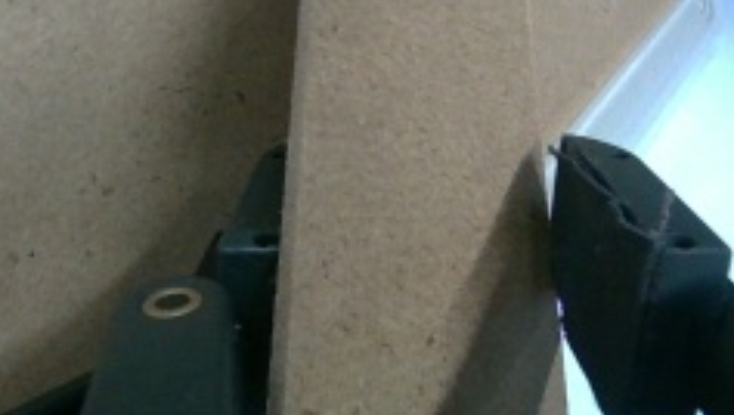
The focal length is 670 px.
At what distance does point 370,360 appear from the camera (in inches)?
2.92

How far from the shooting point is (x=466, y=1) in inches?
3.82

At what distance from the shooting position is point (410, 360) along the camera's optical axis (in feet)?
0.251

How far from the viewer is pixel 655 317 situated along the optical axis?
0.073 m

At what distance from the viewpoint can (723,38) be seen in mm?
239

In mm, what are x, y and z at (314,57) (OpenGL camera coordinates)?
(-6, 19, -83)

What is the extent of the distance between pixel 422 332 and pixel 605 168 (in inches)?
1.34

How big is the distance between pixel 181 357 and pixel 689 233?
0.055 metres

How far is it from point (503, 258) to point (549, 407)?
0.019m

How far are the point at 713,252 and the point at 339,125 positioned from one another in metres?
0.044

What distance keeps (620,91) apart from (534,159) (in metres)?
0.132

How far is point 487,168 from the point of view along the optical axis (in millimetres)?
90

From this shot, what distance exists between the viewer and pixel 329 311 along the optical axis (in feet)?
0.242

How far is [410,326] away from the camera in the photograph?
0.078 m

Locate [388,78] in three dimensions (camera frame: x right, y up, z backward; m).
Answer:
(0.003, 0.017, -0.087)

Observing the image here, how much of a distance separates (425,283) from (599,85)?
0.500ft

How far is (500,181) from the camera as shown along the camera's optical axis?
91 millimetres

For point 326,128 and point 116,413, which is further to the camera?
point 326,128

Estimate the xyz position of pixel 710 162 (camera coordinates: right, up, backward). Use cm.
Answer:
(11.1, 1.5, -21.3)
